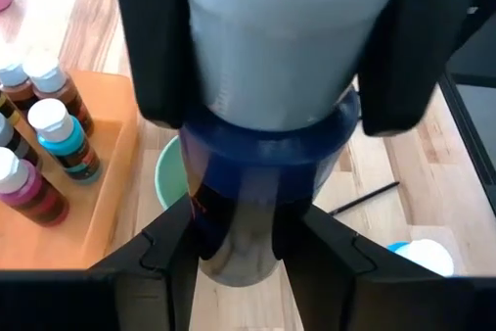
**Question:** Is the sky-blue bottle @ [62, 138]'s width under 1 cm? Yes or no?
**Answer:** no

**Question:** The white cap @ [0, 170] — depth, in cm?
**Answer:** 21.3

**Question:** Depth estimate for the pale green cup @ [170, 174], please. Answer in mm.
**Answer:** 230

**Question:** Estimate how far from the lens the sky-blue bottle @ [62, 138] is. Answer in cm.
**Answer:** 24.8

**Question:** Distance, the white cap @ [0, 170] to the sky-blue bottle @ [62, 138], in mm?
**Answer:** 50

